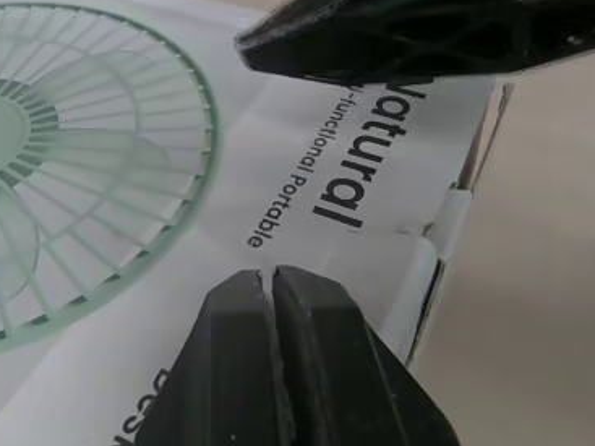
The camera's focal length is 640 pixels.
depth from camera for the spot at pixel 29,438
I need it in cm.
Roughly 8.6 centimetres

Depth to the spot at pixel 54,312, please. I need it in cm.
Roughly 10.1 centimetres

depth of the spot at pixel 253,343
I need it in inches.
Roughly 3.0 inches

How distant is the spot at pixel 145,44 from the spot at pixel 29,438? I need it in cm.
Roughly 9.7 centimetres

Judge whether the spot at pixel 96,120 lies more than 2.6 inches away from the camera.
Yes

